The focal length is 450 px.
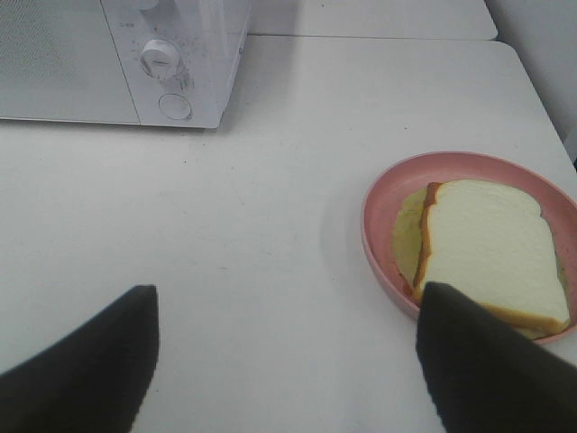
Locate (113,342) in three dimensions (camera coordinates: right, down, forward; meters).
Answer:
(-0.035, 0.029, 0.091)

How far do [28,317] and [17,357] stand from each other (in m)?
0.04

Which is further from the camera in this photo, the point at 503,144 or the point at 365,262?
the point at 503,144

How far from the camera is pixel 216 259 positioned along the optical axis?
42.0cm

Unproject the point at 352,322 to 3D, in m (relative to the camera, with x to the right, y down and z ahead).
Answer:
(0.053, 0.102, 0.374)

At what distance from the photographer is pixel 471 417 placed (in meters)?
0.09

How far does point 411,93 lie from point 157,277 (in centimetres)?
39.6

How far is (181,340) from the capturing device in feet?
1.21

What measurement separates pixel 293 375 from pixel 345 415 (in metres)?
0.05

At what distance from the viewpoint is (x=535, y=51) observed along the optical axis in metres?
0.64

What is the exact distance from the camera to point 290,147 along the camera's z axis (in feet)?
1.72

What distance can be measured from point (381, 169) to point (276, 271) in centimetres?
17.5

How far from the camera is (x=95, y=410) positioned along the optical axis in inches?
3.28

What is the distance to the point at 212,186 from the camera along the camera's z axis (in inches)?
19.04

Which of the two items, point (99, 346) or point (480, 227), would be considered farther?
point (480, 227)

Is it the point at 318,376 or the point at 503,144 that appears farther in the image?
the point at 503,144

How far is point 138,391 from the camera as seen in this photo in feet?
0.35
